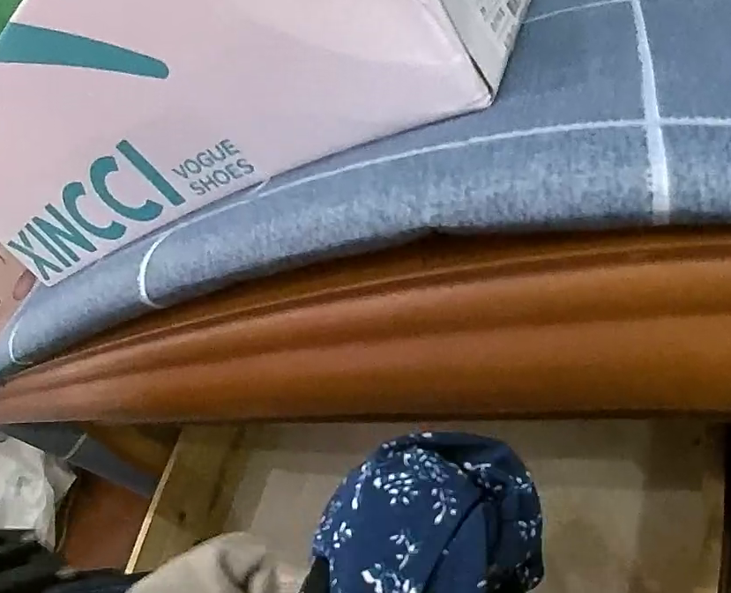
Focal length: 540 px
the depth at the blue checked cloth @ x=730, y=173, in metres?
About 0.069 meters.

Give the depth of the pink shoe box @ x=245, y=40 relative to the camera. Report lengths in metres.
About 0.145 meters.

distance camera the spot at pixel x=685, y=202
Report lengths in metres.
About 0.072 meters.

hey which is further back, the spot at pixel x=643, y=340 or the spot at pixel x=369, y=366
The spot at pixel x=369, y=366.

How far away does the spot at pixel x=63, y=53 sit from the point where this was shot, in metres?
About 0.160 meters.

